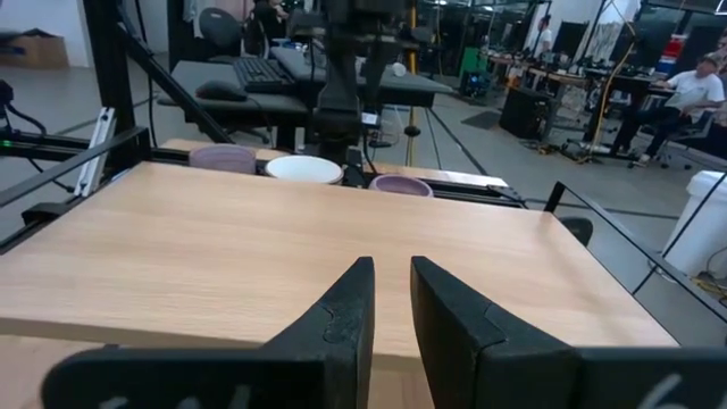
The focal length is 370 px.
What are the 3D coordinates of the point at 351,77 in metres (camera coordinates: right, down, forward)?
(-0.012, -0.175, 0.504)

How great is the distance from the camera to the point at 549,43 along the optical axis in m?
4.01

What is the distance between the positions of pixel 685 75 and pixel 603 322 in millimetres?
4248

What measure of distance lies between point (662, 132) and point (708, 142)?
16.14 inches

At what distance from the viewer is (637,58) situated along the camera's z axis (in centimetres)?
326.0

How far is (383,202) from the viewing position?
349 mm

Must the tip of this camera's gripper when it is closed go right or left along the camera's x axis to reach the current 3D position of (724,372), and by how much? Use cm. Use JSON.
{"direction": "right", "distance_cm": 2.4}

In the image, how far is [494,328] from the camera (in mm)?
64

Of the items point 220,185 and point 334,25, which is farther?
point 334,25

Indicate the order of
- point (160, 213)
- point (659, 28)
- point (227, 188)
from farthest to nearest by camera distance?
1. point (659, 28)
2. point (227, 188)
3. point (160, 213)

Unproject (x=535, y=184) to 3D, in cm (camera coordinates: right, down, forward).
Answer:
(133.2, -16.2, 278.7)

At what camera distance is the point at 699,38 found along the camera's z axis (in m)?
3.35

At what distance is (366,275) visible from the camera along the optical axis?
0.296ft

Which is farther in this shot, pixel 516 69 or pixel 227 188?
pixel 516 69

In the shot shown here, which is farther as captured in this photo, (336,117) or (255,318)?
(336,117)

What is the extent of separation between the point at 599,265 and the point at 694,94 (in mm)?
4110

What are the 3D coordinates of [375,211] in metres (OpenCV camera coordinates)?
(0.014, 0.005, 0.330)

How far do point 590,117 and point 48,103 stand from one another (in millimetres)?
5020

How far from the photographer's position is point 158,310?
0.20 meters

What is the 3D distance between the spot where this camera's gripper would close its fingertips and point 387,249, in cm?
16.9

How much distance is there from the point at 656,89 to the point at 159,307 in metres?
4.24

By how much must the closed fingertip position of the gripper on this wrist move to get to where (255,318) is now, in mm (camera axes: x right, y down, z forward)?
(-68, 43, 90)

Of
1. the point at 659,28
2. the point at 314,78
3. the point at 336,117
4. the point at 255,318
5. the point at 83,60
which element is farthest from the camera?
the point at 83,60

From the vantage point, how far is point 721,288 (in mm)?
1904

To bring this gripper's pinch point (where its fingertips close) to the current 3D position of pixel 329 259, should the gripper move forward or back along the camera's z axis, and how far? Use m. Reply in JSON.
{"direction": "forward", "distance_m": 0.148}

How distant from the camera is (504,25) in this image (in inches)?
170.19

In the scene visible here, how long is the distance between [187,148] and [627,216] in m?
2.81
